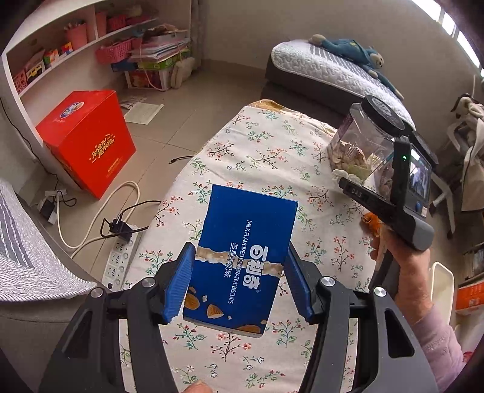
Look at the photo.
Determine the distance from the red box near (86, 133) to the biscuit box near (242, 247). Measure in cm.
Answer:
55.9 centimeters or so.
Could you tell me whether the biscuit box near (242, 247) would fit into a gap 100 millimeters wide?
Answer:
Yes.
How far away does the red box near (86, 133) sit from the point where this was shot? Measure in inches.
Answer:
Maybe 14.8 inches.
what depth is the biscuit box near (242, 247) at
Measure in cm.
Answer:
I'd estimate 10.6 centimeters.
